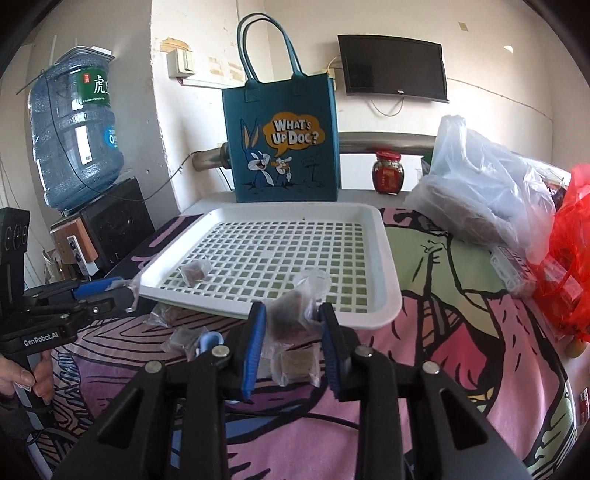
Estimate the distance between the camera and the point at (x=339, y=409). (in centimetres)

13.7

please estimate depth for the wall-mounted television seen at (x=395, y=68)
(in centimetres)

100.8

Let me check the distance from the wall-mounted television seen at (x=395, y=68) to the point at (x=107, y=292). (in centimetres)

170.3

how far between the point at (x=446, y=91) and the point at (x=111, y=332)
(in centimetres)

189.1

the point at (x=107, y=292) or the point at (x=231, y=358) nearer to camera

point at (x=231, y=358)

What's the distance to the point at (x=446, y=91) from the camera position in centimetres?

97.6

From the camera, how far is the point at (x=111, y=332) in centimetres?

21.0

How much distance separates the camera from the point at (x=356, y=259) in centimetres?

27.9

